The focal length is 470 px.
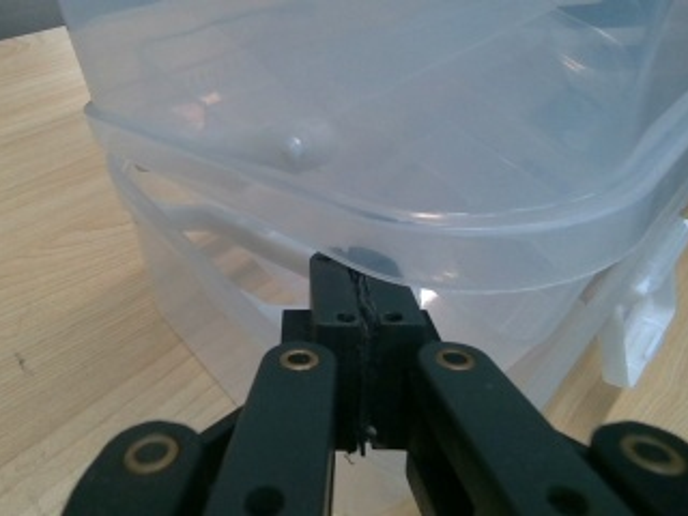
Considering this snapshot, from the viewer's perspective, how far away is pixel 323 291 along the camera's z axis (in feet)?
0.304

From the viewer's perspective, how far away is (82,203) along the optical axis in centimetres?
28.5

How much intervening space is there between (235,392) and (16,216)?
7.10 inches

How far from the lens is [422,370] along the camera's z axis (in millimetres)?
72

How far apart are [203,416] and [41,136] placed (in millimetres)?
241

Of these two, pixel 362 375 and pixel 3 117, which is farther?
pixel 3 117

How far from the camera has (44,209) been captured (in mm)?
276

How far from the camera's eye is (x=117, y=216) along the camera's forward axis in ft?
0.934

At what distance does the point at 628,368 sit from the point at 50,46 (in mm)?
476

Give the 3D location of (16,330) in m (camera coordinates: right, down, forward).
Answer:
(-0.170, 0.037, 0.226)

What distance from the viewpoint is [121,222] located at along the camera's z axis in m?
0.283

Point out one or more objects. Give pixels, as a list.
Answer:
- lid (405, 119)

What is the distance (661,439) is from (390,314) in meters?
0.041

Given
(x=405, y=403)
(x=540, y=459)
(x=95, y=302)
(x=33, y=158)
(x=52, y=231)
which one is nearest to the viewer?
(x=540, y=459)

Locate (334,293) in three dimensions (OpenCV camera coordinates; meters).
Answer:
(-0.002, 0.007, 0.092)

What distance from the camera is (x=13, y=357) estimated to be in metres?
0.217

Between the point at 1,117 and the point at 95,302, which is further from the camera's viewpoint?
the point at 1,117

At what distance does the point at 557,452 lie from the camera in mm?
55
